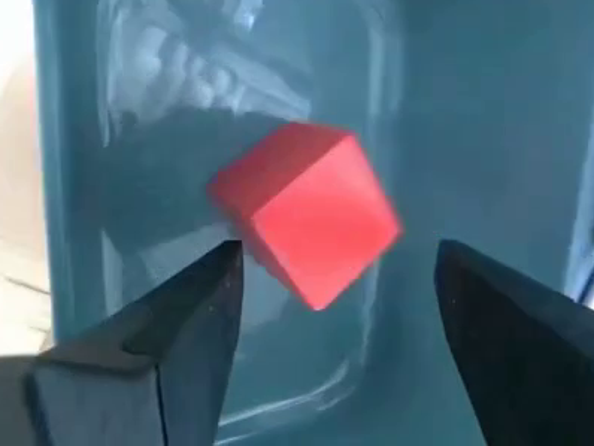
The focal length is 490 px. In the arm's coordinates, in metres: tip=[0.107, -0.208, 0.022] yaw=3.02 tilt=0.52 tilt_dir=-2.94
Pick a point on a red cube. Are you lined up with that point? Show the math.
Red cube: pixel (308, 214)
Going straight down, the gripper lands at: (331, 257)
Gap right in the image: about -0.006 m
Gap up in the image: about 0.011 m
Image right, in the arm's axes = (cos(yaw), sin(yaw)) = (cos(3.02), sin(3.02)) = (-0.993, 0.121)
Image up, in the arm's axes = (-sin(yaw), cos(yaw)) = (-0.121, -0.993)
Move = gap right * image right + gap up * image up = -0.006 * (-0.993, 0.121) + 0.011 * (-0.121, -0.993) = (0.005, -0.012) m
New position = tip + move = (0.107, -0.208) + (0.005, -0.012) = (0.112, -0.220) m
Distance to move = sqrt(0.005^2 + (-0.012)^2) = 0.013 m
Lined up (within 0.02 m)? 0.013 < 0.02, so yes
